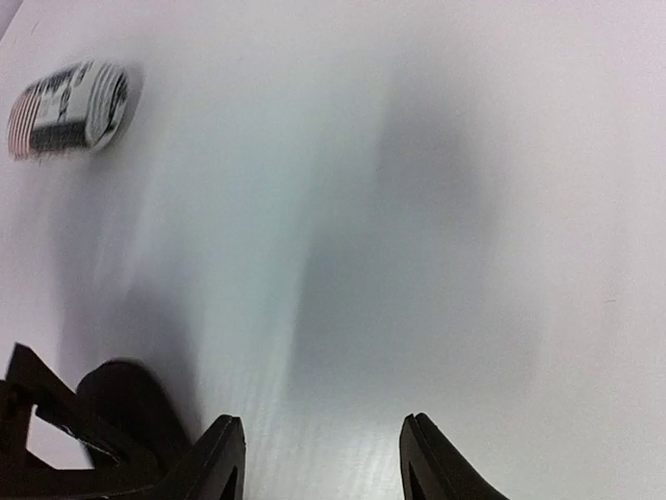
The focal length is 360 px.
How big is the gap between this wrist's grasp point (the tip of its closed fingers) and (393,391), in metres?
0.060

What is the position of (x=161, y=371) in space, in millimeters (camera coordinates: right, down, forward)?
(-90, 66, 175)

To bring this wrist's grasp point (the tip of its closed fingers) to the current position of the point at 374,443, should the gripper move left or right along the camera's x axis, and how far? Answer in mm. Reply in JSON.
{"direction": "right", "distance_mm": 22}

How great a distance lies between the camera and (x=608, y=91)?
132 millimetres

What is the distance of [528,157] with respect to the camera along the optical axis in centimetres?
14.1

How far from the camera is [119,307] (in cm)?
18.7

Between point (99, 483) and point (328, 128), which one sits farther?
point (328, 128)

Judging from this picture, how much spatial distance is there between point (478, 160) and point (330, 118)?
73mm

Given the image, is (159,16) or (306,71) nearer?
(306,71)

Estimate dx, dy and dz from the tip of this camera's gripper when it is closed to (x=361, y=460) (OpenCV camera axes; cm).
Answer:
(1.7, 4.4, 5.0)

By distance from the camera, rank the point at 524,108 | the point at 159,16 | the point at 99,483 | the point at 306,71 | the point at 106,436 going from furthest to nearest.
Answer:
the point at 159,16 > the point at 306,71 > the point at 524,108 > the point at 106,436 > the point at 99,483

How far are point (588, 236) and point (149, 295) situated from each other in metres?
0.223

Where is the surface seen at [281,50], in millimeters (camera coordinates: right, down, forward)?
(-25, -113, 180)

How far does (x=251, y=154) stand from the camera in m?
0.175

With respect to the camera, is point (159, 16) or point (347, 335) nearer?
point (347, 335)

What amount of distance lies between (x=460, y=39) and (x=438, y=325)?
0.143m

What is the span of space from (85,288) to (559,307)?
0.266 meters

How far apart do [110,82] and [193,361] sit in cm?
17.3

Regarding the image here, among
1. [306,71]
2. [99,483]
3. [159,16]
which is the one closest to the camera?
[99,483]

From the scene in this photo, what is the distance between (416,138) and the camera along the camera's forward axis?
6.10 inches

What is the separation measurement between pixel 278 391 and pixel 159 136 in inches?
6.29

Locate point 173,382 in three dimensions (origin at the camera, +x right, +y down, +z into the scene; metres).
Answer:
(-0.082, 0.071, 0.172)

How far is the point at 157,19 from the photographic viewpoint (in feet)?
0.703

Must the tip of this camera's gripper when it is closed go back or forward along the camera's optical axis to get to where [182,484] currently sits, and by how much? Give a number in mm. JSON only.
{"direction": "back", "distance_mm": 34}

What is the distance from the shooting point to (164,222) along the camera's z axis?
18.5 cm

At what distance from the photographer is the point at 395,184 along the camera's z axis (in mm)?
155

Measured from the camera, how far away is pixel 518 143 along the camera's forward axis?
0.143 meters
